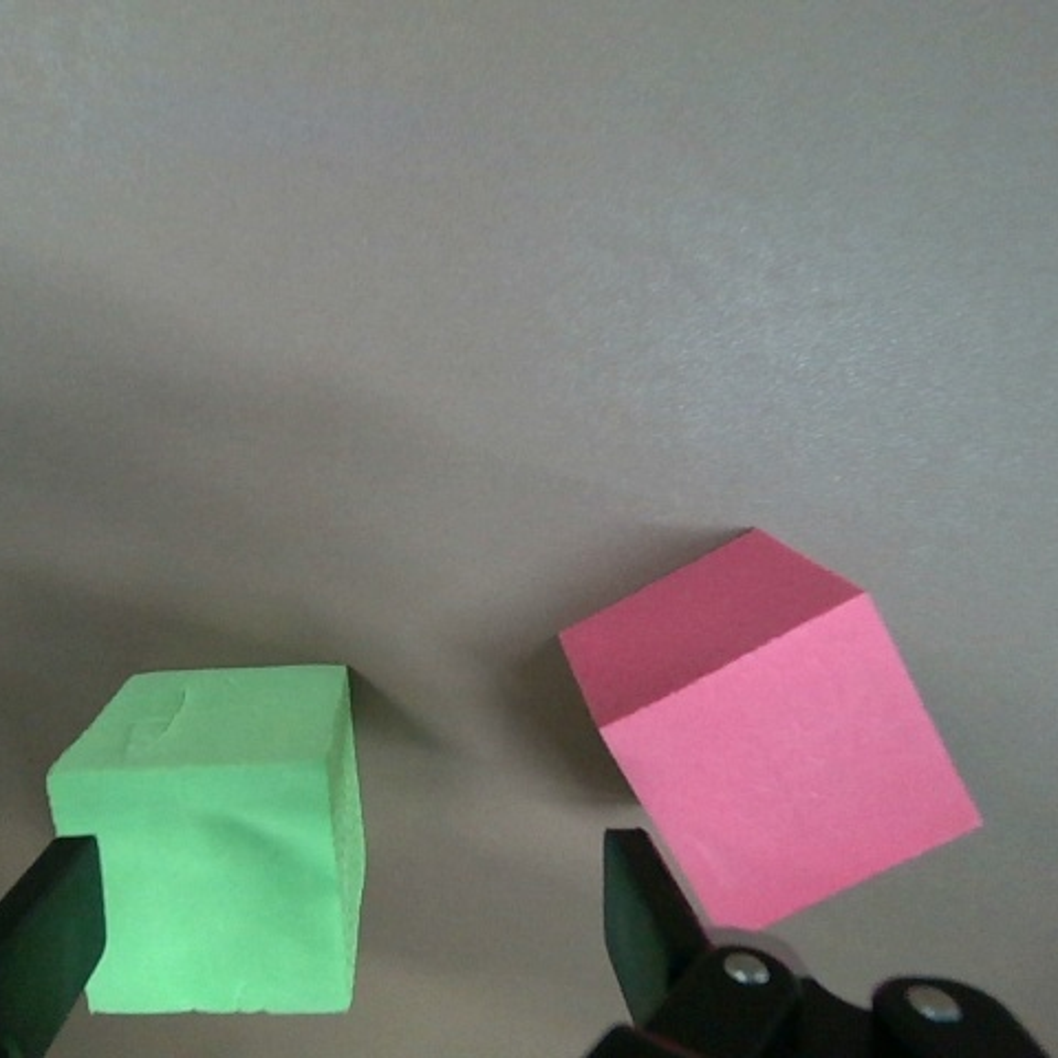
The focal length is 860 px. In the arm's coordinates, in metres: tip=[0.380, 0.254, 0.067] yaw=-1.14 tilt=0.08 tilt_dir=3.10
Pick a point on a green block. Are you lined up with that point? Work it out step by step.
Green block: at (221, 838)
Going straight down, the gripper lands at: (377, 701)
Offset right in the picture ≈ -0.029 m
Offset up in the picture ≈ -0.005 m
Picture right, in the arm's axes = (cos(yaw), sin(yaw)) = (cos(-1.14), sin(-1.14)) = (0.418, -0.909)
Picture up, in the arm's axes = (-sin(yaw), cos(yaw)) = (0.909, 0.418)
Move = offset right × picture right + offset up × picture up = -0.029 × (0.418, -0.909) + (-0.005) × (0.909, 0.418) = (-0.017, 0.024) m
Target = tip + move = (0.380, 0.254) + (-0.017, 0.024) = (0.363, 0.278) m
Distance to move = √((-0.017)² + 0.024²) = 0.029 m
Lined up (within 0.02 m)? 0.029 ≥ 0.02, so no
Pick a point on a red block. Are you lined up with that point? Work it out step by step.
Red block: at (770, 728)
Going straight down, the gripper lands at: (377, 701)
Offset right in the picture ≈ 0.084 m
Offset up in the picture ≈ 0.018 m (measured in the arm's xy plane; from this camera angle, the point appears below the landing spot)
Picture right, in the arm's axes = (cos(yaw), sin(yaw)) = (cos(-1.14), sin(-1.14)) = (0.418, -0.909)
Picture up, in the arm's axes = (-sin(yaw), cos(yaw)) = (0.909, 0.418)
Move = offset right × picture right + offset up × picture up = 0.084 × (0.418, -0.909) + 0.018 × (0.909, 0.418) = (0.051, -0.069) m
Target = tip + move = (0.380, 0.254) + (0.051, -0.069) = (0.431, 0.185) m
Distance to move = √(0.051² + (-0.069)²) = 0.086 m
Lined up (within 0.02 m)? 0.086 ≥ 0.02, so no
